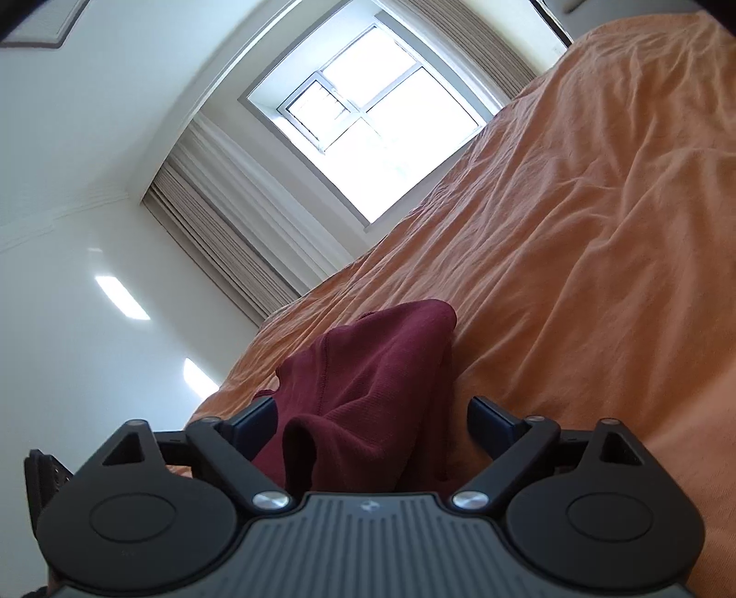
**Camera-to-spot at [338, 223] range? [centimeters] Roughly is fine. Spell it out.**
Two hundred seventy-nine centimetres

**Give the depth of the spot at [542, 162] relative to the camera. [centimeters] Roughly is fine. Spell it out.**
Thirty-two centimetres

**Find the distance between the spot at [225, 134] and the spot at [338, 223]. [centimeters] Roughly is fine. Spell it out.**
One hundred thirty-three centimetres

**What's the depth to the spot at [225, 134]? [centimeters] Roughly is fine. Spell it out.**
Two hundred fifty centimetres

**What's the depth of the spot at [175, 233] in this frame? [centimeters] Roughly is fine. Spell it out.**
Two hundred eighty-four centimetres

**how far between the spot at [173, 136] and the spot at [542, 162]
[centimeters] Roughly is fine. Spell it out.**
Three hundred fifteen centimetres

